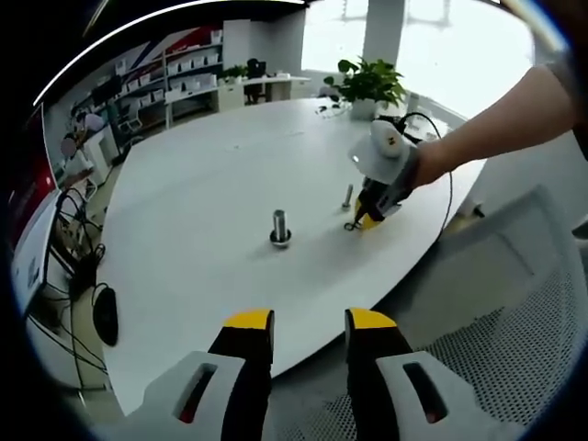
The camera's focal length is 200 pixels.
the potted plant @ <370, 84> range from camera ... 73.5 cm
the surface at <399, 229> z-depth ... 37.2 cm
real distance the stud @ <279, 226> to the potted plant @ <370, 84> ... 88.2 cm
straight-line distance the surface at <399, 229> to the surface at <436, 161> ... 18.1 cm
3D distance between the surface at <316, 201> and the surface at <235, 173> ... 23.4 cm
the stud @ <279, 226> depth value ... 29.5 cm
